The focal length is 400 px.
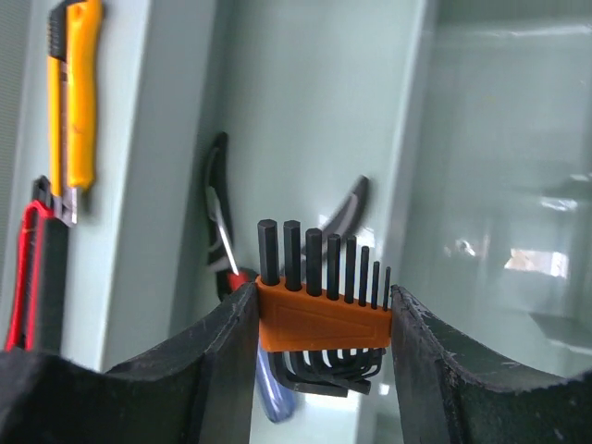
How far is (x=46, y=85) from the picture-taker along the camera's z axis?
292 millimetres

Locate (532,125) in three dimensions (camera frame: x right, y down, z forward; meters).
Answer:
(0.201, -0.083, 0.324)

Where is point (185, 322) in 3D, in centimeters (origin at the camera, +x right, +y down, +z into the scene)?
(-8.1, 7.4, 30.4)

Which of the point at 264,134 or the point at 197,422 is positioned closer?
the point at 197,422

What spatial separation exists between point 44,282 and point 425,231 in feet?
0.966

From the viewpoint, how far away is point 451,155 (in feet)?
1.156

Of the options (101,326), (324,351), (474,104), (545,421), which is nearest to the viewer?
(545,421)

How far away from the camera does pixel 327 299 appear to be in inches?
5.52

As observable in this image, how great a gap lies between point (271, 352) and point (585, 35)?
0.356m

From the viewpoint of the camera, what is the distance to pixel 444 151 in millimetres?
356

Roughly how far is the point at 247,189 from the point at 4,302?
19.5 centimetres

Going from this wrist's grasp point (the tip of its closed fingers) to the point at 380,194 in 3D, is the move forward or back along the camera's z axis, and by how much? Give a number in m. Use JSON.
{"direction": "forward", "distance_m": 0.103}

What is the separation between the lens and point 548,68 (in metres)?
0.320

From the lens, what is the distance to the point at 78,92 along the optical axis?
257 mm

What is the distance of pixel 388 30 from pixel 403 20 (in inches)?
0.43

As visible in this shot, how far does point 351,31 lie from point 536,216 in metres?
0.213

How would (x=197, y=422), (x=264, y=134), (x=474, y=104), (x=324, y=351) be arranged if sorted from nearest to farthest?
(x=197, y=422) → (x=324, y=351) → (x=264, y=134) → (x=474, y=104)

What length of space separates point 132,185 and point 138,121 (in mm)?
31

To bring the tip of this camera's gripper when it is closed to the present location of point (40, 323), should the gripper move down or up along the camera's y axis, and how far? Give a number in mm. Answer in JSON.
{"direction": "down", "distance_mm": 36}

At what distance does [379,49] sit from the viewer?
0.832ft

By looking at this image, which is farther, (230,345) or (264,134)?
(264,134)

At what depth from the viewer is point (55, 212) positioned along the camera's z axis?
266 millimetres

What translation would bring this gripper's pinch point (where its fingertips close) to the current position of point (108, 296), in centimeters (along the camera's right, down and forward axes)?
(-10.1, 0.7, 5.2)

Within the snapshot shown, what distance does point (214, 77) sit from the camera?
0.301m

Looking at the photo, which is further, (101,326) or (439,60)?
(439,60)

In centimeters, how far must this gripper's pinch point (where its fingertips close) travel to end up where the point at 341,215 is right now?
11.3

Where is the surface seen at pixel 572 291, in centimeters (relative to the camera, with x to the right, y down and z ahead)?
(22.7, 5.7, 30.7)
